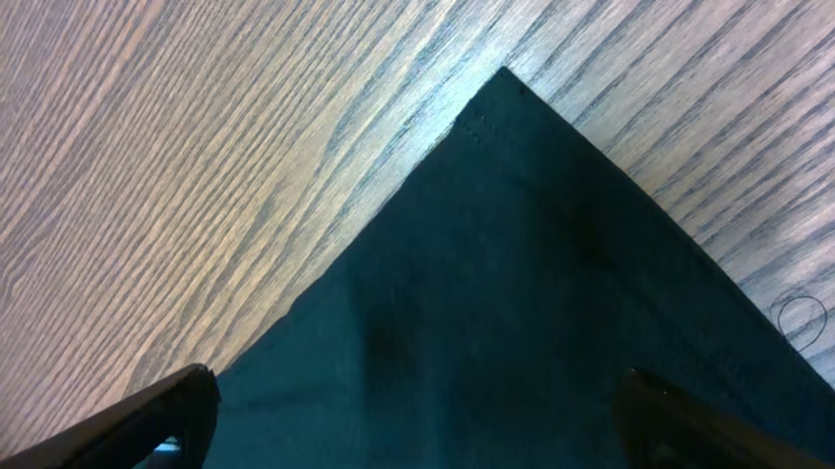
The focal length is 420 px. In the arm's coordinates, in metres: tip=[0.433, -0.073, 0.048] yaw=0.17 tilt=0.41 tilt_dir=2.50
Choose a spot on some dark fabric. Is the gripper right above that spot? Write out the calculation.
Dark fabric: at (519, 284)
Going straight down, the gripper lands at: (460, 313)
Error right in the image ≈ 0.019 m
Error up in the image ≈ 0.012 m
Image right, in the arm's axes = (cos(yaw), sin(yaw)) = (cos(0.17), sin(0.17)) = (0.986, 0.169)
Image up, in the arm's axes = (-sin(yaw), cos(yaw)) = (-0.169, 0.986)
Move = error right × image right + error up × image up = 0.019 × (0.986, 0.169) + 0.012 × (-0.169, 0.986) = (0.017, 0.015) m
Goal = tip + move = (0.433, -0.073) + (0.017, 0.015) = (0.450, -0.058) m
Length of the move = √(0.017² + 0.015²) = 0.023 m
Lined up (within 0.02 m)? 0.023 ≥ 0.02, so no
